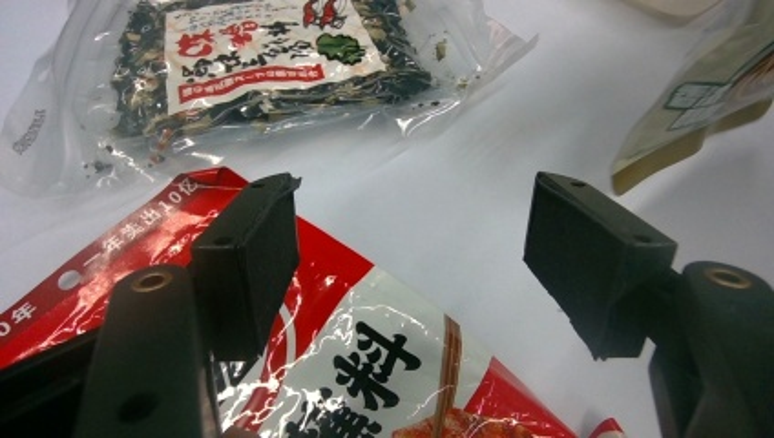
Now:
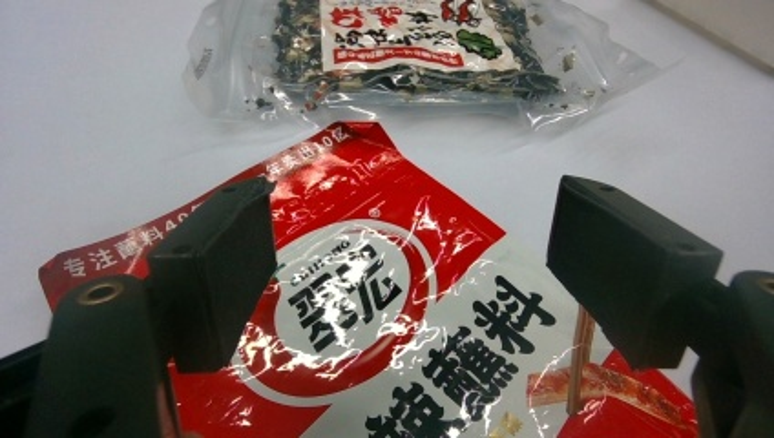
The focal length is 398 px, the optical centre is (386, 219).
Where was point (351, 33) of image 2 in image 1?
[199, 63]
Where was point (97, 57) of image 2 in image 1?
out of view
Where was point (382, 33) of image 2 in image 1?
[234, 56]
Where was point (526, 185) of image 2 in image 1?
[402, 200]
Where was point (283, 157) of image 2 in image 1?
[123, 228]
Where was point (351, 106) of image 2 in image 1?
[195, 153]
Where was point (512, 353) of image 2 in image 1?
[375, 409]
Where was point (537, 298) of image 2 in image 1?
[401, 340]
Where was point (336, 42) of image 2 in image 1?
[184, 77]
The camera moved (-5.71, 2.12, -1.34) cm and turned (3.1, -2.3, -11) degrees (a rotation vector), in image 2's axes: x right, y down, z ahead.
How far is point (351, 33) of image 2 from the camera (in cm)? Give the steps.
Same point in image 1: (199, 63)
Lens distortion: small
Without the rotation = (199, 63) rotated by (-3.1, 2.3, 11) degrees = (251, 60)
Disparity in x = 251 - 351 = -100 px
Pixels from centre = 251 - 386 = -135 px
Depth = (focal length * move right - pixels from centre * move ahead) / disparity = (398 * (-5.71) - (-135) * (-1.34)) / (-100) = (-2272.58 - 180.9) / (-100) = -2453.48 / (-100) = 24.5 cm
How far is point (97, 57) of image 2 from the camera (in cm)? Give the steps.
Same point in image 1: out of view, so can't triangulate
Depth: about 22.9 cm
